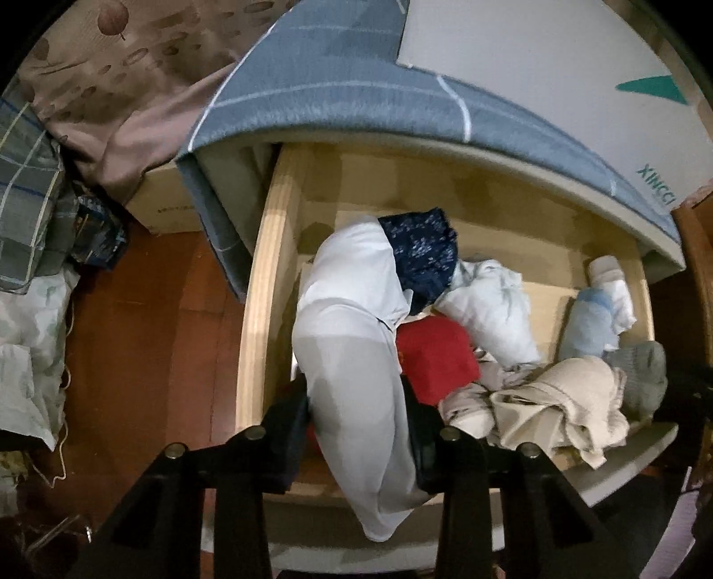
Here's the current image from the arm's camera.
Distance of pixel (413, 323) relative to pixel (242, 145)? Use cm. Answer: 15.1cm.
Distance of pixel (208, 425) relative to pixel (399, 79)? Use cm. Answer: 61.6cm.
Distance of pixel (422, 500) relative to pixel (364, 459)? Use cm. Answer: 2.6cm.
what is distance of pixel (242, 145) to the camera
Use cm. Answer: 10.8cm.
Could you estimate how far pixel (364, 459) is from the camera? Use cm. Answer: 8.6cm.
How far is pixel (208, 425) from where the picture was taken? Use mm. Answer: 478mm.
